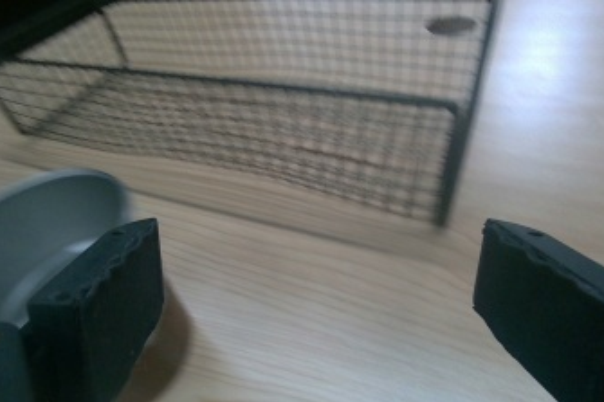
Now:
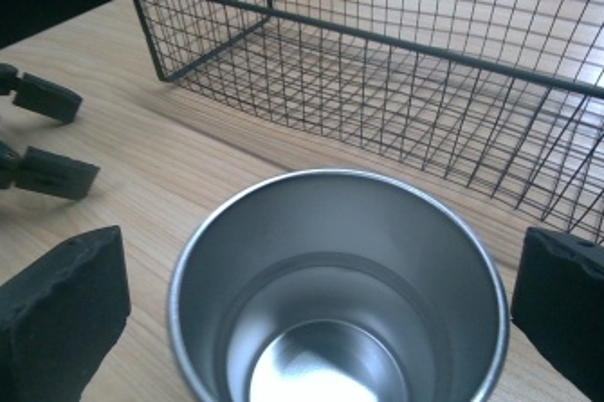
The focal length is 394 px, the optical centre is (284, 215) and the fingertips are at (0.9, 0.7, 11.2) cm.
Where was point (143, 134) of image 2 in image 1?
[4, 183]
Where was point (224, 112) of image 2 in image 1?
[84, 153]
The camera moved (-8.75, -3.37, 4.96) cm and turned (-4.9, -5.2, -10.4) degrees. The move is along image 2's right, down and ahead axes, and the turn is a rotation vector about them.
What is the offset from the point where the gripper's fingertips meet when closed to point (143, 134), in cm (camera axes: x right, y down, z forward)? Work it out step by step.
Match in image 1: (4, 183)
Lens distortion: small
Without the rotation = (4, 183) rotated by (4.9, 5.2, 10.4) degrees = (63, 107)
Disparity in x = 63 - 143 = -80 px
Pixels from centre = 63 - 284 = -221 px
Depth = (focal length × move right - pixels from centre × move ahead) / disparity = (394 × (-8.75) - (-221) × 4.96) / (-80) = (-3447.5 - (-1096.16)) / (-80) = -2351.34 / (-80) = 29.4 cm
Right of the camera = (x - centre x) × depth / focal length = (143 - 284) × 29.4 / 394 = -10.5 cm
Down from the camera = (y - centre y) × depth / focal length = (134 - 215) × 29.4 / 394 = -6.0 cm
From the fingertips = (right, down, depth) - fingertips = (-10.5, -6.0, 29.4) - (0.9, 0.7, 11.2) = (-11.4, -6.7, 18.2) cm
Between the fingers? no
